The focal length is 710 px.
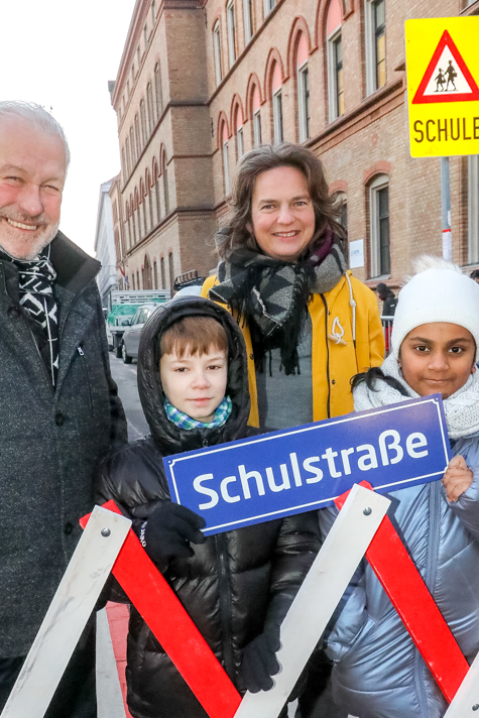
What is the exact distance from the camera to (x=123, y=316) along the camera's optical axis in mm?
28131

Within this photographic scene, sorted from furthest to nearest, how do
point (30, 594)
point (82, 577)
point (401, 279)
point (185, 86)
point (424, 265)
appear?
point (185, 86) > point (401, 279) > point (424, 265) > point (30, 594) > point (82, 577)

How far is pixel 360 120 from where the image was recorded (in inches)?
712

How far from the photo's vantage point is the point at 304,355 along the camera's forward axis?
90.0 inches

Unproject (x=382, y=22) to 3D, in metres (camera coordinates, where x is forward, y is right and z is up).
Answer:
(17.60, 3.22, 7.63)

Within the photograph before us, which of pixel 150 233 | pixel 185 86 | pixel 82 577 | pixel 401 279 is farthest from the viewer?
pixel 150 233

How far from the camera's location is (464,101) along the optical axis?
5167mm

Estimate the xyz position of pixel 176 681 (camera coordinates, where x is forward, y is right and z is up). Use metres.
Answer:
(1.66, -0.15, -0.78)

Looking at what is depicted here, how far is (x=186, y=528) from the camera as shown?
4.82 feet

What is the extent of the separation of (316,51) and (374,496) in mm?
21166

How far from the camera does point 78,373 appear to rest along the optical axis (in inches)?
72.3

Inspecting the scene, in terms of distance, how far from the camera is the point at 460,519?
5.95 ft

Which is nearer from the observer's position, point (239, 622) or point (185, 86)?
point (239, 622)

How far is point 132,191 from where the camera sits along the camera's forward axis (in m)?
52.3

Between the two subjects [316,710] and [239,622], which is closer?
[239,622]

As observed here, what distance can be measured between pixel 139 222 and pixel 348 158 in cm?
3277

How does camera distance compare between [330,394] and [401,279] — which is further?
[401,279]

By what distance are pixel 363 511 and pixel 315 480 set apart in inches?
5.0

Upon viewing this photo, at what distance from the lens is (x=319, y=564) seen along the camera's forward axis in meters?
1.57

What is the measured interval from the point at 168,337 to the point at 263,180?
0.82 meters

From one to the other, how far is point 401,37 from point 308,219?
49.8ft

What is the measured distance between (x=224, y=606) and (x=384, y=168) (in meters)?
16.4

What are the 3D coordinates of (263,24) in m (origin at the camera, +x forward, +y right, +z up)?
(25.31, 0.72, 11.07)
